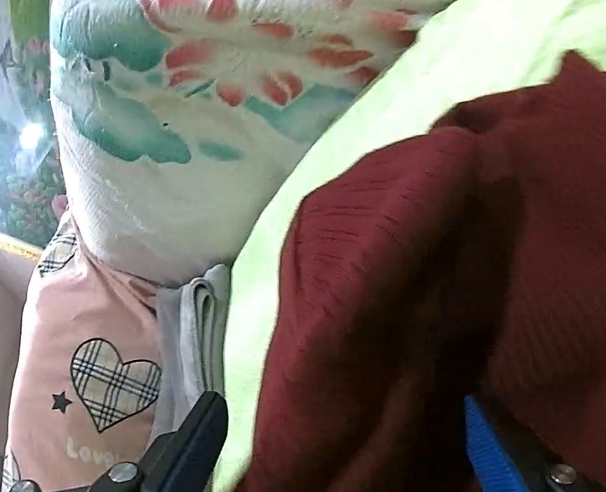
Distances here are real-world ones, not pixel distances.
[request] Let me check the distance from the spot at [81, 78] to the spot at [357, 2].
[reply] approx. 11.9 inches
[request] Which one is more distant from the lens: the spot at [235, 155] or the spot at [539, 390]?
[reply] the spot at [235, 155]
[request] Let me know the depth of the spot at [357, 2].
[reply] approx. 10.1 inches
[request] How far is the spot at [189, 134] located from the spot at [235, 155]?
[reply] approx. 2.3 inches
